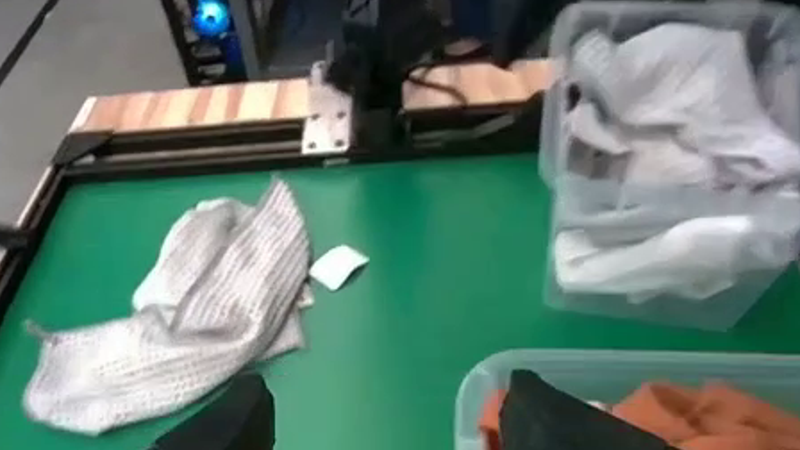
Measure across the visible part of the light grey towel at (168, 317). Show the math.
Physical span ≈ 27.5 cm
Opposite edges: (25, 393), (308, 245)
Span in the image = √((308 - 25)² + (393 - 245)²) = 319 px
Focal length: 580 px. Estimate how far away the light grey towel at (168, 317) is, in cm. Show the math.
Distance = focal length × physical span / span in the image = 580 × 27.5 / 319 = 50.0 cm
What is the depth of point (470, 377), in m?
0.286
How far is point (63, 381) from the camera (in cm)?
48.2
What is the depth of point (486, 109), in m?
0.649
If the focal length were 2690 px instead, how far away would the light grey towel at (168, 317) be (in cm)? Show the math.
Distance = focal length × physical span / span in the image = 2690 × 27.5 / 319 = 231.9 cm
